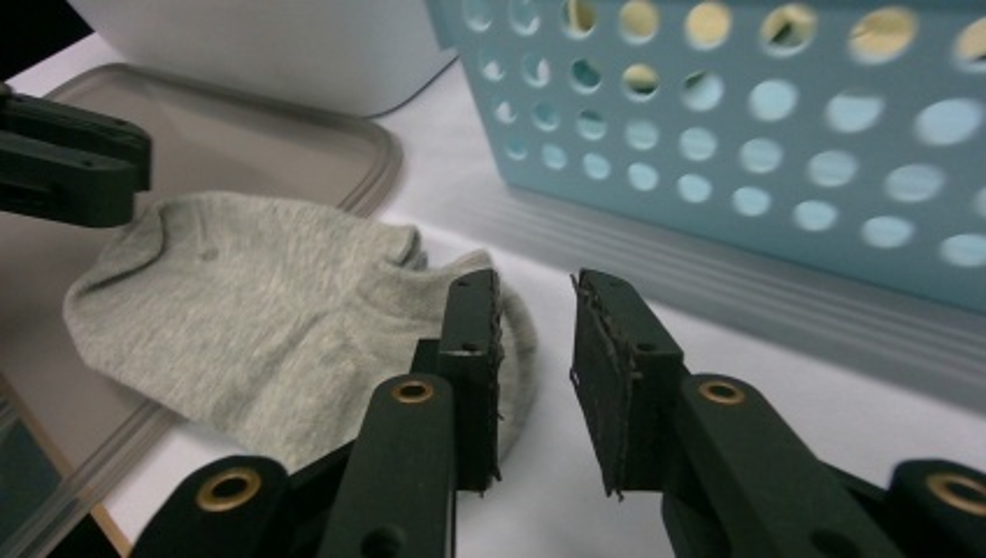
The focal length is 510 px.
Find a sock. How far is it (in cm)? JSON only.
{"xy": [266, 315], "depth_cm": 16.4}
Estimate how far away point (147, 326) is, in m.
0.170
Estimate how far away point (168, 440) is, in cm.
15.5
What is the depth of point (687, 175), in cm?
13.8
